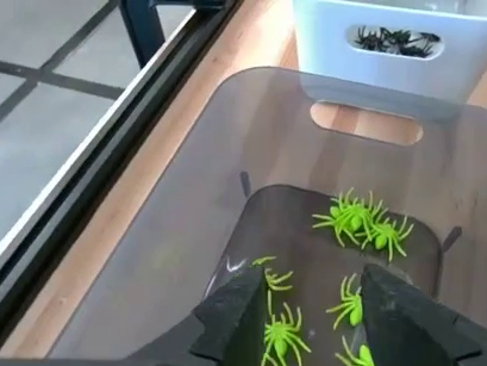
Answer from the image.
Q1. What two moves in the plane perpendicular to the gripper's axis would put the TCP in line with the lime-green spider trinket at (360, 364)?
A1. right 1.1 in and down 2.9 in

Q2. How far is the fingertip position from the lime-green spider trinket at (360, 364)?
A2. 3.8 in

